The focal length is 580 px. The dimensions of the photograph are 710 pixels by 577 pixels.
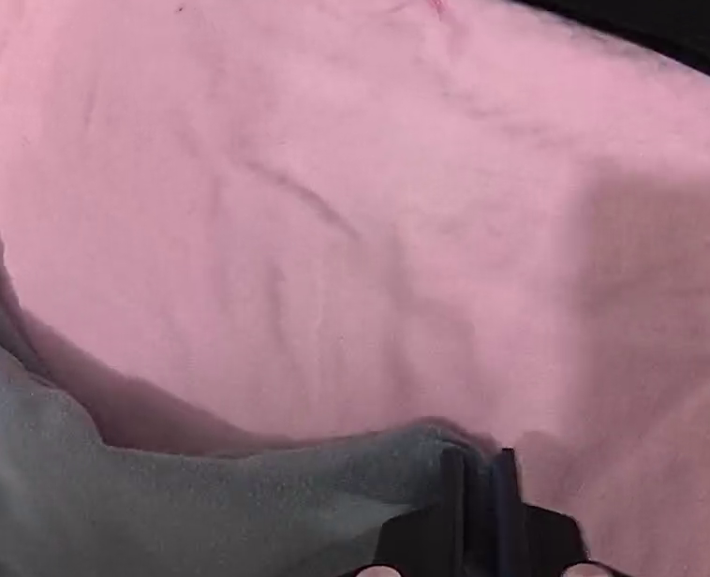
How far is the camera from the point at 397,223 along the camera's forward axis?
150 millimetres

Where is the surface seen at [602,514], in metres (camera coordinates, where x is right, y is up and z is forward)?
(0.054, -0.052, 0.114)

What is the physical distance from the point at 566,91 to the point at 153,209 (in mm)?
130

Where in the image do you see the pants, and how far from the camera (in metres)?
(10, 462), 0.141 metres

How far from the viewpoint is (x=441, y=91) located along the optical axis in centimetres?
15.8

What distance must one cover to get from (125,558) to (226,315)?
70 mm

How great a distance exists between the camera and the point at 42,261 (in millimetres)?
189

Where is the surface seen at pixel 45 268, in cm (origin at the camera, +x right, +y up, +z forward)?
(-11.4, 0.9, 18.8)

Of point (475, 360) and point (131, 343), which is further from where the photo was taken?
point (131, 343)

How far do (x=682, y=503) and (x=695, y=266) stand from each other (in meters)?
0.058

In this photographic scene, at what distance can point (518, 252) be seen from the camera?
0.453 feet

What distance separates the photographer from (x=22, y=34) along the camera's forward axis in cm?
24.7

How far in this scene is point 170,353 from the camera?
0.524 feet

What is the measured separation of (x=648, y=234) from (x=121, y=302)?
0.153 metres

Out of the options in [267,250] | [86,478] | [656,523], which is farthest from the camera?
[267,250]

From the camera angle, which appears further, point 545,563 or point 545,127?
point 545,127

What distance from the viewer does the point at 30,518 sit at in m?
0.136

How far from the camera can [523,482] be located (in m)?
0.122
